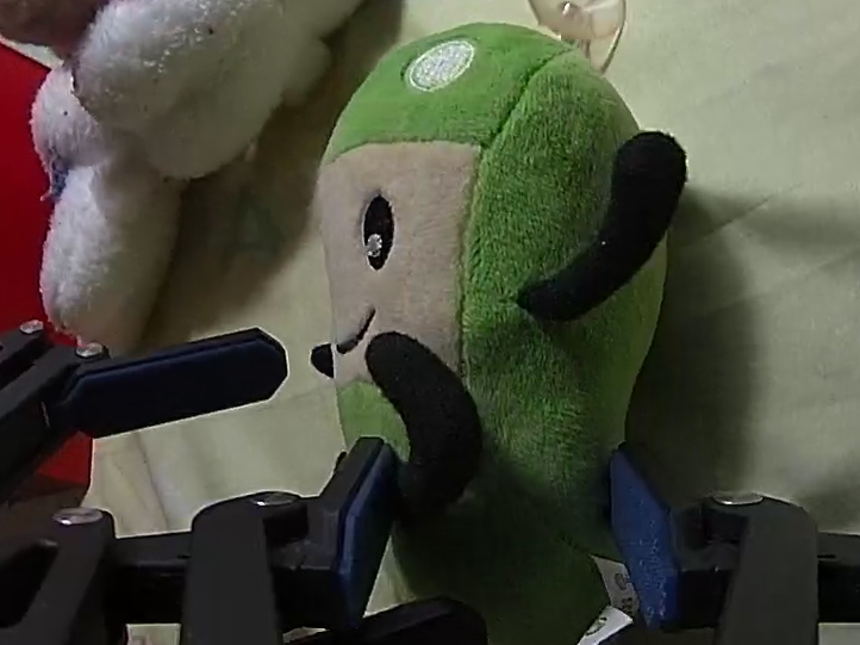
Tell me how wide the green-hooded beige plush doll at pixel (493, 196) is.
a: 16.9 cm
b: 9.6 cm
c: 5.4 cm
c
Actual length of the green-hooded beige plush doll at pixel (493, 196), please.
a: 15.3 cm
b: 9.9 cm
b
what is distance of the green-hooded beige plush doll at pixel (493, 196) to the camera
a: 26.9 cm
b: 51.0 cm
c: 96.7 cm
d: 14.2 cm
d
